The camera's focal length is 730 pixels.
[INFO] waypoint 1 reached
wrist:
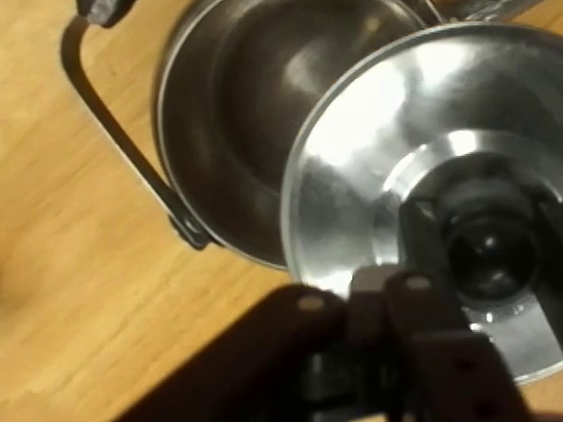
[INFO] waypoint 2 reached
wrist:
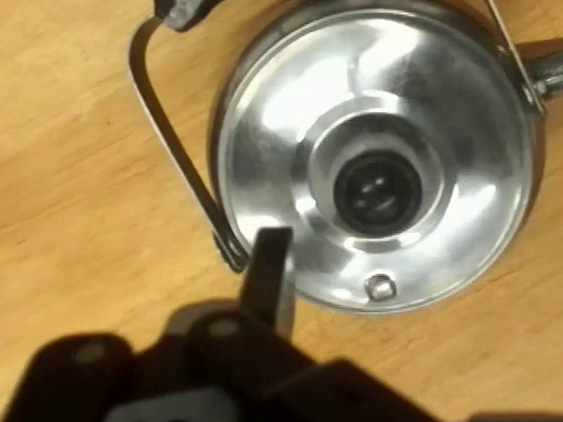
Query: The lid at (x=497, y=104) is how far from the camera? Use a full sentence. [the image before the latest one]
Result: The lid at (x=497, y=104) appears at a camera distance of 0.167 m.
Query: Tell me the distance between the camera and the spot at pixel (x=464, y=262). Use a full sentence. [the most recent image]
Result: The estimated depth of the spot at pixel (x=464, y=262) from the camera is 0.215 m.
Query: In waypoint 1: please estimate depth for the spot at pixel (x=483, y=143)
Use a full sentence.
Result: Looking through the camera, the spot at pixel (x=483, y=143) is about 0.168 m away.
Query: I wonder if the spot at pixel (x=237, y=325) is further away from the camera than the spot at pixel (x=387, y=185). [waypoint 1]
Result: Nope.
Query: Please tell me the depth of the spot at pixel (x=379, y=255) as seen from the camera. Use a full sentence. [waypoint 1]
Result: By my estimate, the spot at pixel (x=379, y=255) is 0.183 m from the camera.
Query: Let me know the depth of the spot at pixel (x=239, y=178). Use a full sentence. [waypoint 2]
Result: The spot at pixel (x=239, y=178) appears at a camera distance of 0.220 m.
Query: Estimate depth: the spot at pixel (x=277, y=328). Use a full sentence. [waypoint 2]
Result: The z-distance from the camera to the spot at pixel (x=277, y=328) is 0.127 m.
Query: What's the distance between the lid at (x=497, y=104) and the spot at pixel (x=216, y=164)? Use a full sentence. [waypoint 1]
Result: Between the lid at (x=497, y=104) and the spot at pixel (x=216, y=164), the distance is 0.140 m.
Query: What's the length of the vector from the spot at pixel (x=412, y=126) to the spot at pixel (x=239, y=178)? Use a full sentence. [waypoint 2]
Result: Measured point to point, the spot at pixel (x=412, y=126) and the spot at pixel (x=239, y=178) are 0.054 m apart.
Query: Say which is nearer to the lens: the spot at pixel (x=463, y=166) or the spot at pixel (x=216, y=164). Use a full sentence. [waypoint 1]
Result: Of the spot at pixel (x=216, y=164) and the spot at pixel (x=463, y=166), the one nearer the lens is the spot at pixel (x=463, y=166).
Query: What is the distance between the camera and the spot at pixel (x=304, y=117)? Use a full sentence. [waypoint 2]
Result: The distance between the camera and the spot at pixel (x=304, y=117) comes out to 0.206 m.
